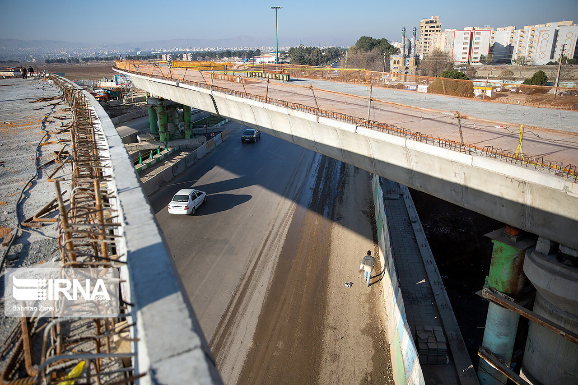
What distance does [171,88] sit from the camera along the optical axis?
78.7 feet

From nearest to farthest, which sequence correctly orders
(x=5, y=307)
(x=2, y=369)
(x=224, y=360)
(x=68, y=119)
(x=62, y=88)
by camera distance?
(x=2, y=369)
(x=5, y=307)
(x=224, y=360)
(x=68, y=119)
(x=62, y=88)

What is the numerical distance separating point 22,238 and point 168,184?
17370 millimetres

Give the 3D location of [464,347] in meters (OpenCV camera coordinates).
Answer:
(5.16, 4.57, 10.10)

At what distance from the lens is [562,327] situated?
318 inches

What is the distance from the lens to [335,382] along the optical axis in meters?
8.78

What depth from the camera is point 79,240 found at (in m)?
4.48

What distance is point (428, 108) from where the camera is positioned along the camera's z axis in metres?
16.4

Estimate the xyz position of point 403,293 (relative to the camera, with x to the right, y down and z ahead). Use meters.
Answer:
(4.07, 3.59, 12.19)

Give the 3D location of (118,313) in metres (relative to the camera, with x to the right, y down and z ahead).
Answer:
(-1.66, 1.18, 3.33)

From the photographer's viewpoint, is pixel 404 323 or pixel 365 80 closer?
pixel 404 323

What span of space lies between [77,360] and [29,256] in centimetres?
237

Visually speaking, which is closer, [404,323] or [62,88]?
[404,323]

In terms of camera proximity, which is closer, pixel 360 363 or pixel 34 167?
pixel 34 167

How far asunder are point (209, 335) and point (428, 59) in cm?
7898

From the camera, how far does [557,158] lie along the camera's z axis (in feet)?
28.9

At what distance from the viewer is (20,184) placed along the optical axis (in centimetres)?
688

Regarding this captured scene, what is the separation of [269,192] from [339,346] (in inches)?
469

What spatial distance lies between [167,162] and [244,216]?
10.7 m

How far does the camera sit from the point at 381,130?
428 inches

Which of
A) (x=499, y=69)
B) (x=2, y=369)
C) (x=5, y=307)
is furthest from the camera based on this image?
(x=499, y=69)

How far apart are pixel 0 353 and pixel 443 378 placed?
9.72 meters

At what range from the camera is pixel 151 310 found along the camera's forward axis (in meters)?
2.49
